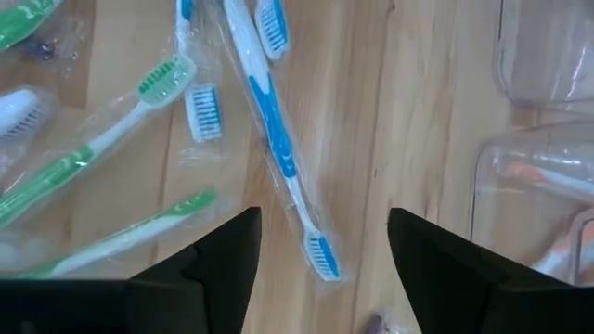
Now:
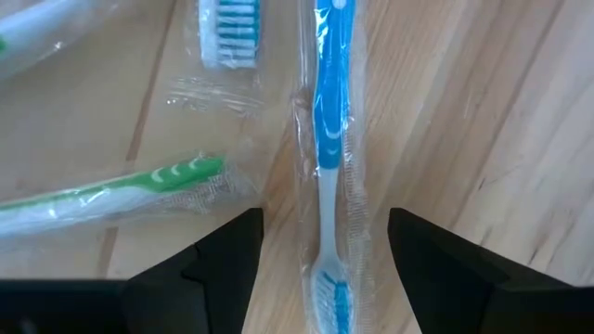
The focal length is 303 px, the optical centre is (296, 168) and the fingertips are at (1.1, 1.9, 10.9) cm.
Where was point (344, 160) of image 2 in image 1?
[298, 170]
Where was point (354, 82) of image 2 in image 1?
[286, 128]
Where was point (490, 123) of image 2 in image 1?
[367, 137]
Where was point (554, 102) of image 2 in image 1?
[399, 120]
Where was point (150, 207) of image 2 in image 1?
[177, 225]
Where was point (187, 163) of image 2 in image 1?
[195, 197]
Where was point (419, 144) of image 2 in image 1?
[327, 164]
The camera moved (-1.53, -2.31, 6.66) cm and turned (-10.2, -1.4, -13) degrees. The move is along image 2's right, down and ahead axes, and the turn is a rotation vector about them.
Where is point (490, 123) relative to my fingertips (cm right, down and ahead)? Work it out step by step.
In image 1: (367, 137)
Lens distortion: small
With the camera's turn undone = (367, 137) rotated by (10.2, 1.4, 13) degrees = (389, 100)
Disparity in x = 389 − 490 = -101 px
Pixels from centre = 389 − 296 = 93 px
Depth = (focal length × move right − pixels from centre × move ahead) / disparity = (303 × (-1.53) − 93 × 6.66) / (-101) = (-463.59 − 619.38) / (-101) = -1082.97 / (-101) = 10.7 cm
Right of the camera = (x − centre x) × depth / focal length = (490 − 296) × 10.7 / 303 = 6.9 cm
Down from the camera = (y − centre y) × depth / focal length = (123 − 168) × 10.7 / 303 = -1.6 cm
From the fingertips = (right, down, depth) − fingertips = (6.9, -1.6, 10.7) − (1.1, 1.9, 10.9) = (5.8, -3.5, -0.2) cm
Between the fingers? no
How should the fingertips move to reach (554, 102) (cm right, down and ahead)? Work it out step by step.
In image 1: (399, 120)
Lens distortion: small
With the camera's turn undone = (399, 120) rotated by (10.2, 1.4, 13) degrees = (426, 89)
Disparity in x = 426 − 554 = -128 px
Pixels from centre = 426 − 296 = 130 px
Depth = (focal length × move right − pixels from centre × move ahead) / disparity = (303 × (-1.53) − 130 × 6.66) / (-128) = (-463.59 − 865.8) / (-128) = -1329.39 / (-128) = 10.4 cm
Right of the camera = (x − centre x) × depth / focal length = (554 − 296) × 10.4 / 303 = 8.9 cm
Down from the camera = (y − centre y) × depth / focal length = (102 − 168) × 10.4 / 303 = -2.3 cm
From the fingertips = (right, down, depth) − fingertips = (8.9, -2.3, 10.4) − (1.1, 1.9, 10.9) = (7.8, -4.2, -0.5) cm
Between the fingers? no
